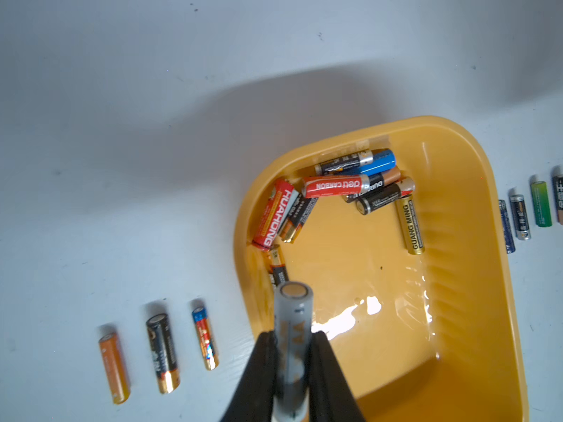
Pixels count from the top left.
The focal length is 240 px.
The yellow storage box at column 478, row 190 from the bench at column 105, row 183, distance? 0.245 m.
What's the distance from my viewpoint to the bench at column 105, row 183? 0.165 m.
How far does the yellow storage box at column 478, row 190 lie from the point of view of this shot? 0.145 m.
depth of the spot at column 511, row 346 0.147 m.
